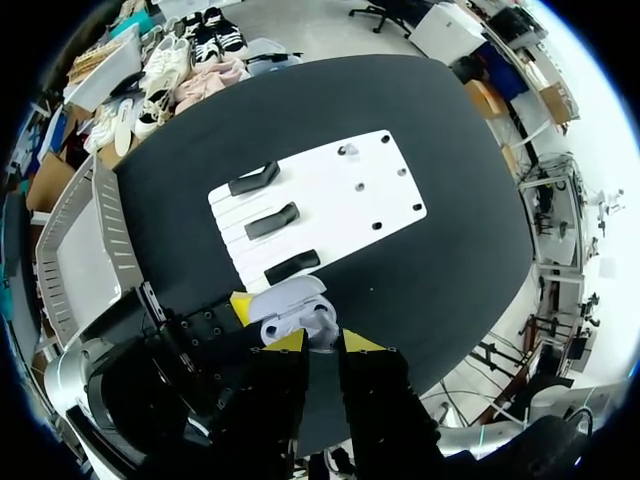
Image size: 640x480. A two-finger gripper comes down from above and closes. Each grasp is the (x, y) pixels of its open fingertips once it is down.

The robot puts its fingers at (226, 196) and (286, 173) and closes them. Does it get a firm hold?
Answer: Yes

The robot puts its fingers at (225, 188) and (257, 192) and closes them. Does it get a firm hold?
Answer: No

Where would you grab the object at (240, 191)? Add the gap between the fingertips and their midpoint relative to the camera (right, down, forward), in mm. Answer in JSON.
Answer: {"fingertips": [[250, 169], [261, 197]], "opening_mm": 43, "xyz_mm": [-90, -90, 258]}

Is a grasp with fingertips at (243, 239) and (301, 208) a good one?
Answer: Yes

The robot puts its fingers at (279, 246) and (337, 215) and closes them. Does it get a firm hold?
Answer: No

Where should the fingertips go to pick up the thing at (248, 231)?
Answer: [[265, 209], [279, 238]]

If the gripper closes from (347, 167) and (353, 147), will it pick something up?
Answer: Yes

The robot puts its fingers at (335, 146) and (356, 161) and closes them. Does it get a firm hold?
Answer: Yes

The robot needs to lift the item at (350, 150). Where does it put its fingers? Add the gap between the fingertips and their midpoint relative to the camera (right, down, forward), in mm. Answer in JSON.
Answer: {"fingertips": [[340, 173], [350, 136]], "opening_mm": 64, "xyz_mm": [31, -140, 280]}

